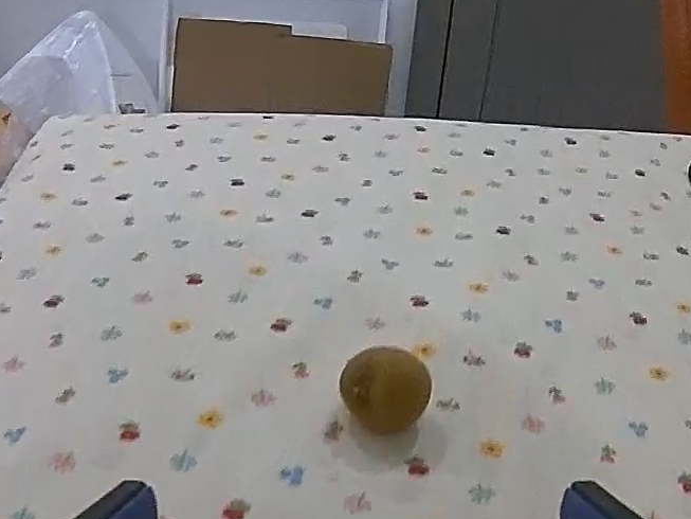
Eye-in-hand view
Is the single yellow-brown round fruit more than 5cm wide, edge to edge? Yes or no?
No
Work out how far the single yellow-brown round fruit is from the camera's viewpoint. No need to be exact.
24cm
